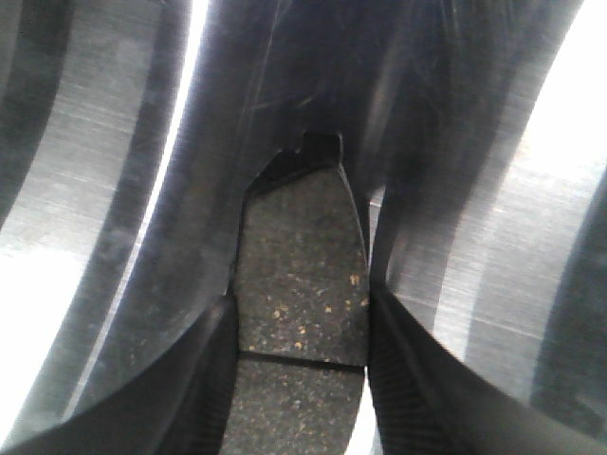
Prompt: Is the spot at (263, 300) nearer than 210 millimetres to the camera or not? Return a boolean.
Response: true

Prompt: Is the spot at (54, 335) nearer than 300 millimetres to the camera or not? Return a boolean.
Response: true

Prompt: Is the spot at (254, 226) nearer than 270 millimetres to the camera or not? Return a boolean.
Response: true

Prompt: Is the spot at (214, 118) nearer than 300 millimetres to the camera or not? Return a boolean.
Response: true

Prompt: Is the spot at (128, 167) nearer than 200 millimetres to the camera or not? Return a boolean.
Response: true

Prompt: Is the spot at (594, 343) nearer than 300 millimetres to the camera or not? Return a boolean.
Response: true

